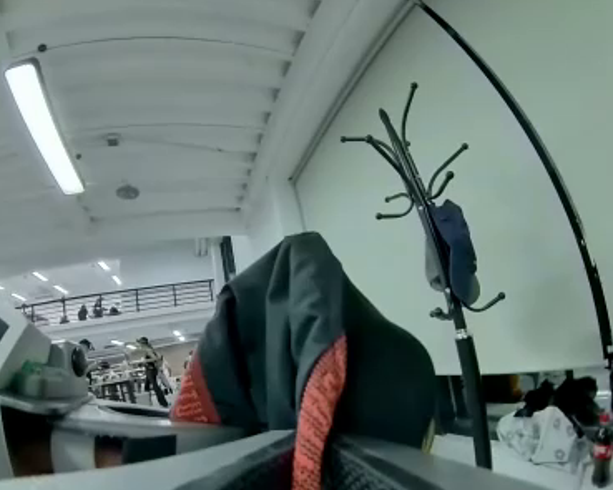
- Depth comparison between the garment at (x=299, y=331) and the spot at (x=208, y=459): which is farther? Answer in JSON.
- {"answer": "garment at (x=299, y=331)"}
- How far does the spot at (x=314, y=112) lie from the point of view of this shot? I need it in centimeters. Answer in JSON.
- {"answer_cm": 184.4}
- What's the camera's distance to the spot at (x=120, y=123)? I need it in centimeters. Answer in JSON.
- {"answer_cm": 169.0}
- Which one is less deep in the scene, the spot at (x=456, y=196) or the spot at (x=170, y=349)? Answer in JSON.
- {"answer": "spot at (x=456, y=196)"}
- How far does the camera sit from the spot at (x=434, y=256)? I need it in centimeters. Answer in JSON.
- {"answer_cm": 64.6}
